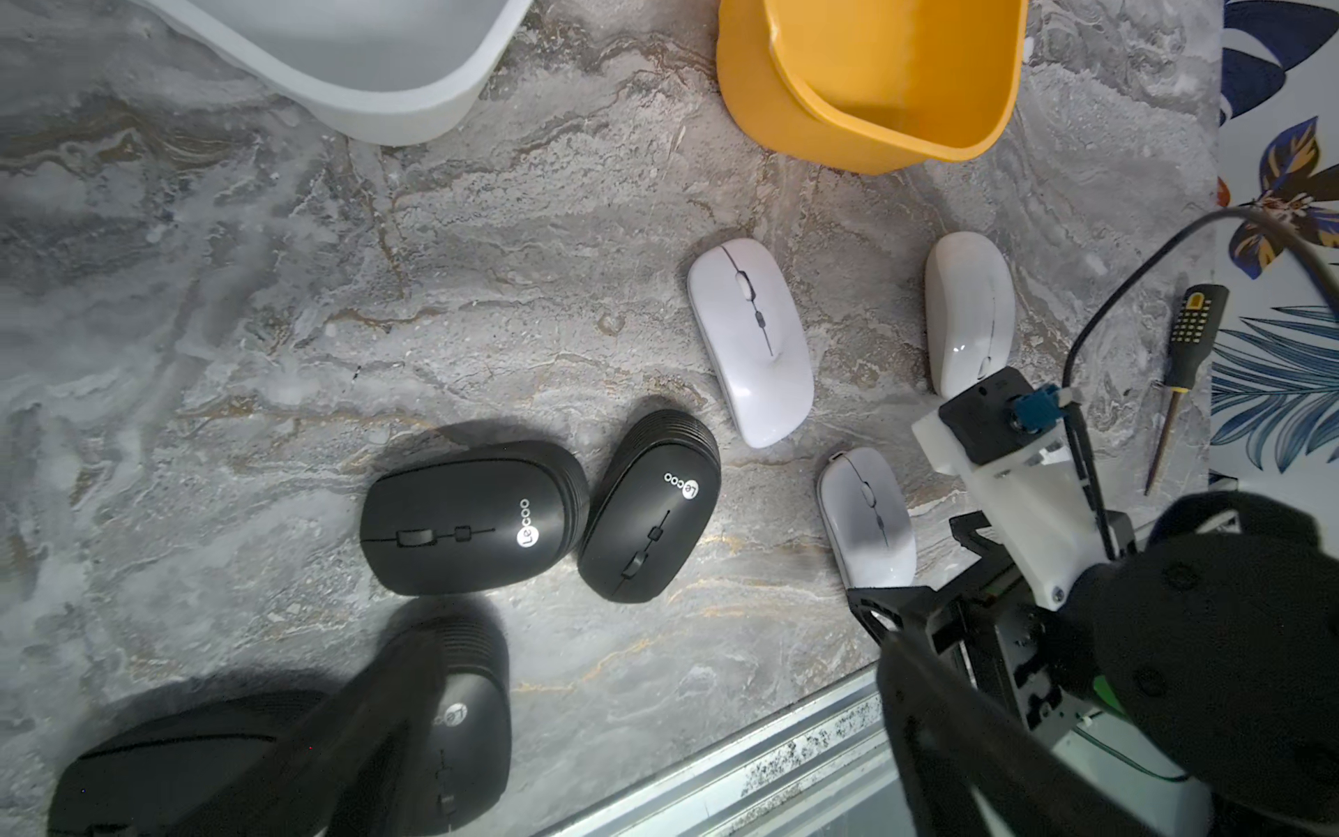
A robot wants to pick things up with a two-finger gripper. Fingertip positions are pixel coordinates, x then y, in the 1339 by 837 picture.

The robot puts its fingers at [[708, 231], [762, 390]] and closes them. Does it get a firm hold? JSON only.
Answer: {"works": false, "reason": "finger_hits_object"}

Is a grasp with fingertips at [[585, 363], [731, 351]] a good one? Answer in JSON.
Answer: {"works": false, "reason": "finger_hits_object"}

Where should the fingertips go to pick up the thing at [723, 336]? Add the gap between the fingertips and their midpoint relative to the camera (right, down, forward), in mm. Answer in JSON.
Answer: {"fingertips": [[671, 352], [795, 278]], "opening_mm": 90, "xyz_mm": [42, -47, 265]}

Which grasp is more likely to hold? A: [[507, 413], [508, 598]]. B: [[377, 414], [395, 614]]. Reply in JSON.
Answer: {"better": "A", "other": "off_balance"}

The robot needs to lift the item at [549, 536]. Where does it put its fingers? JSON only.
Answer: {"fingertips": [[539, 582], [561, 421]]}

